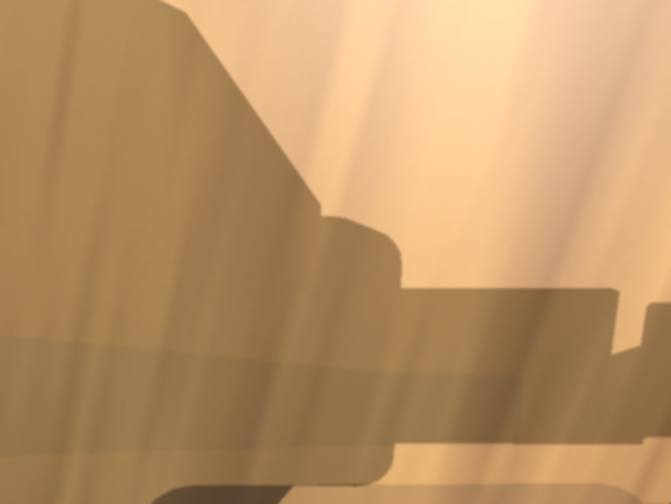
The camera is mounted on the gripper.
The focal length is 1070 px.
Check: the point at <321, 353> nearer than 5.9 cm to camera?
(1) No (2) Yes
(1) No
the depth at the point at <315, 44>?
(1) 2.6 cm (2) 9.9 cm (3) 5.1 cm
(2) 9.9 cm
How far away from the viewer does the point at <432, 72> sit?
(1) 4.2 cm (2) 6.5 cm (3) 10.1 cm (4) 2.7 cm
(3) 10.1 cm
